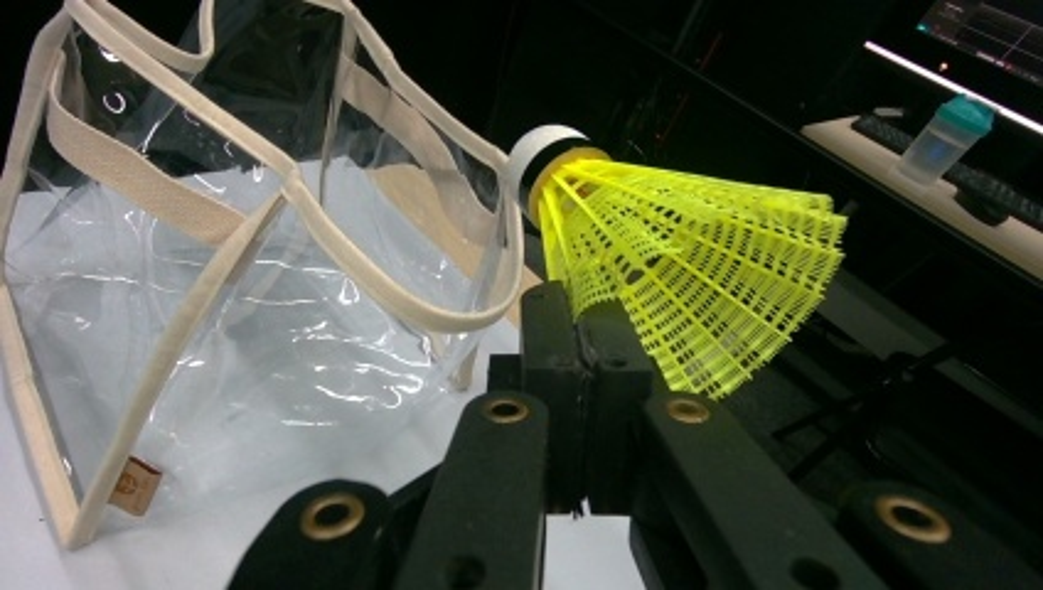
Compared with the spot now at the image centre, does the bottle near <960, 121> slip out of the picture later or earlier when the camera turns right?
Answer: later
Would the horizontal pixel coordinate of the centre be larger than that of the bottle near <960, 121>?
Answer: no
